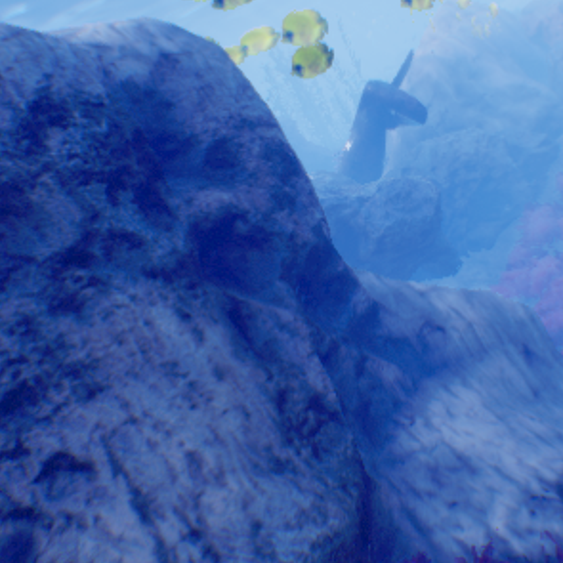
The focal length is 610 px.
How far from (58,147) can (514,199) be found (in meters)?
16.1

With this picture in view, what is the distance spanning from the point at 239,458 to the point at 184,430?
0.45 m

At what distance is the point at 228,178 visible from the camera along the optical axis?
671 cm

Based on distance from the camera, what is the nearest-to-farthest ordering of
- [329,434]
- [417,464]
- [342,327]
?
[329,434], [417,464], [342,327]

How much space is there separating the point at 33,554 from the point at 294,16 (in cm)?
652

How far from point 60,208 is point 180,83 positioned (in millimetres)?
2239

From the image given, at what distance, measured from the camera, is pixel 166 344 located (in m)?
5.09

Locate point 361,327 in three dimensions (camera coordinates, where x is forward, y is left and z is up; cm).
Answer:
(812, -109, -56)

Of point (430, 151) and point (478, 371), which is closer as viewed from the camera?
point (478, 371)

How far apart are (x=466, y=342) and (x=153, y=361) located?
16.4 ft

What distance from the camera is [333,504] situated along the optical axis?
4873 millimetres

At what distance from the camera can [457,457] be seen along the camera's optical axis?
7.08m

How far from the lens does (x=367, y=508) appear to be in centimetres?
543

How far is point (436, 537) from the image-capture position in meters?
6.37

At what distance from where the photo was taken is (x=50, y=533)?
462cm

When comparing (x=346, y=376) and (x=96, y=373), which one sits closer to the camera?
(x=96, y=373)

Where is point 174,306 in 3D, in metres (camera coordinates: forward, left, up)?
(5.29, 0.83, -0.16)

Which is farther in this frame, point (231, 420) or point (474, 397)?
point (474, 397)

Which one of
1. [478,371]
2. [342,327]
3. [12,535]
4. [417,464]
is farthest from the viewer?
[478,371]

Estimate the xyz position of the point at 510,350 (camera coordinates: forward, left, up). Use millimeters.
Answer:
(8645, -3316, -968)

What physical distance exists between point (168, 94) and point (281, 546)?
436 cm

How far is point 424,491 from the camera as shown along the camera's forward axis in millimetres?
6760

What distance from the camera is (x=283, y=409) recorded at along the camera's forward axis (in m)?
5.46
